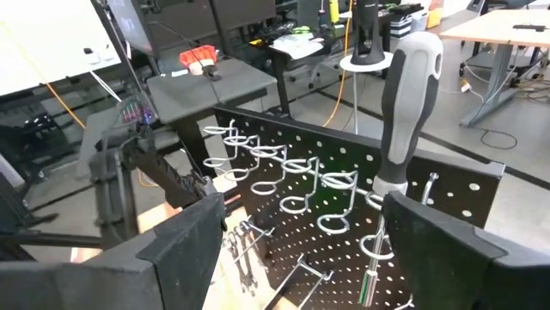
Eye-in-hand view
Operator: Depth of the point at 120,77 from the viewer?
Robot: approx. 249.4 centimetres
Operator: Compute the depth of the point at 235,92 in camera coordinates.
Robot: approx. 105.5 centimetres
Operator: How far from the camera would you say the point at 500,109 is?
Robot: approx. 235.0 centimetres
Operator: Could you work out the distance between the point at 339,252 and the point at 351,110?
Robot: approx. 262.8 centimetres
Operator: Not the pixel distance, the real one: how far is the point at 235,92 from the point at 500,109?
Robot: approx. 242.6 centimetres
Operator: how much further is the point at 122,173 than the point at 333,227 from the cam
Robot: approx. 10.0 centimetres
Operator: Please report the distance between the lens and the point at 339,252.
Robot: approx. 34.0 centimetres
